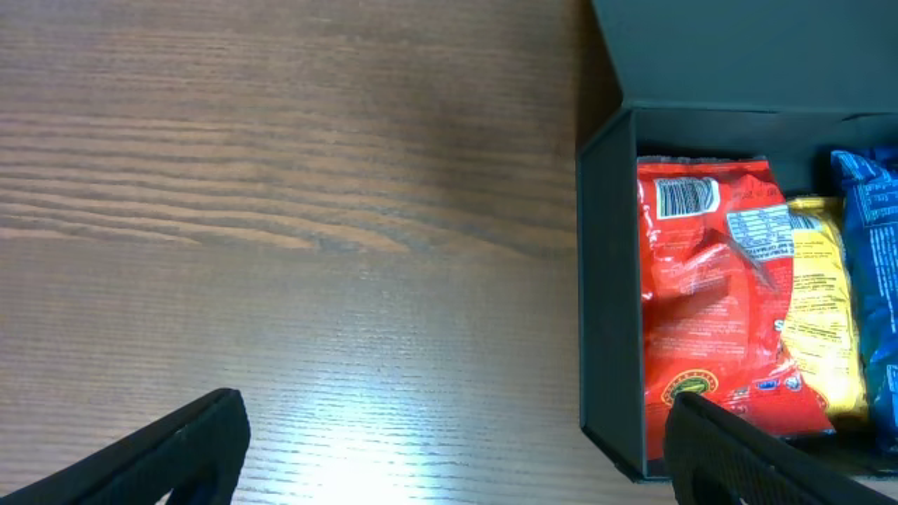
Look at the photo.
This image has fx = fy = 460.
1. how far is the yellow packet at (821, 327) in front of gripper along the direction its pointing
Around 138 mm
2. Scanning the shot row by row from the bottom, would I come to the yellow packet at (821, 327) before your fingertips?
No
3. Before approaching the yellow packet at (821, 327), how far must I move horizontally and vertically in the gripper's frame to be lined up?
207 mm to the right, 75 mm down
